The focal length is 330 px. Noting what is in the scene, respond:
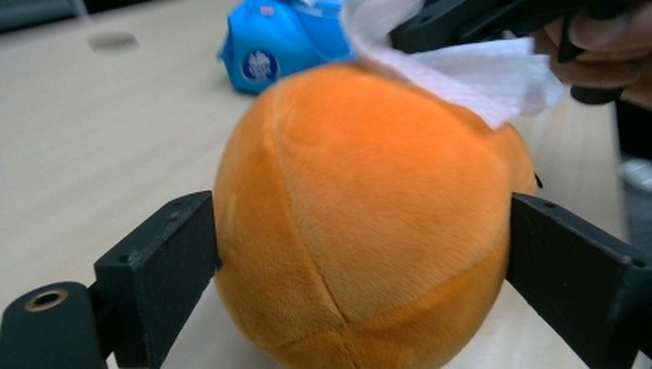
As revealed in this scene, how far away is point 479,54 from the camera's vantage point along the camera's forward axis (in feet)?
0.35

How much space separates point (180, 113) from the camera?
28.9 centimetres

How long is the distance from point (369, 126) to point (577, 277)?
60 mm

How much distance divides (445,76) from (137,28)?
0.45 meters

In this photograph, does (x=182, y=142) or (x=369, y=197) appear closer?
(x=369, y=197)

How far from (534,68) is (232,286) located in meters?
0.11

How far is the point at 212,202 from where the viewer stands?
93 millimetres

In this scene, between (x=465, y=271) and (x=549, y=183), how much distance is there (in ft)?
0.72

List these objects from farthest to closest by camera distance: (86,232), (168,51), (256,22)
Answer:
(168,51) → (256,22) → (86,232)

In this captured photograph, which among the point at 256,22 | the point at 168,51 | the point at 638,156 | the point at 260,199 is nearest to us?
the point at 260,199

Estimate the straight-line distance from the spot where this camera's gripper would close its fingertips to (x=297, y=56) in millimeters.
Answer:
206

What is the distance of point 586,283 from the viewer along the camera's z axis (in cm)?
6.6

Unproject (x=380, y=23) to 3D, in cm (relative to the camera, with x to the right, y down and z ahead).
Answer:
(1.8, -5.3, 11.0)

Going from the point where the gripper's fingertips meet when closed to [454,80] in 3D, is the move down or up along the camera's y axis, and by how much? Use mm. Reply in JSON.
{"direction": "up", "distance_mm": 41}

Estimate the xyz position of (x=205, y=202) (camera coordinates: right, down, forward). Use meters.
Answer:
(-0.030, 0.004, 0.082)

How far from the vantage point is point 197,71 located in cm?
34.7

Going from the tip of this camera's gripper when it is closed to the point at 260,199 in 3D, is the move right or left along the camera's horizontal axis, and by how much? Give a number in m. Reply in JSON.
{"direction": "left", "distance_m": 0.025}

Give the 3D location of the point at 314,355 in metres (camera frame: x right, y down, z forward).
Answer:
(-0.003, 0.045, 0.087)

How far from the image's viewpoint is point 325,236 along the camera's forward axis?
82 mm

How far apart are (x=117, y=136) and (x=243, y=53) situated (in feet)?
0.40

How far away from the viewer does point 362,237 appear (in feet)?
0.28

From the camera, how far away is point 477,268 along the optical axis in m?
0.09

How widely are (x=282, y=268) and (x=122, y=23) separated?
489 millimetres

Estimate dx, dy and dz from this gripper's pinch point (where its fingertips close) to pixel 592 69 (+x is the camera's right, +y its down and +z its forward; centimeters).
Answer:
(11.8, -6.2, 4.5)

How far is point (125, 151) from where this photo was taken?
0.25 meters

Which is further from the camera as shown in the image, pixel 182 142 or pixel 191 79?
pixel 191 79

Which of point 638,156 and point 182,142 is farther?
point 638,156
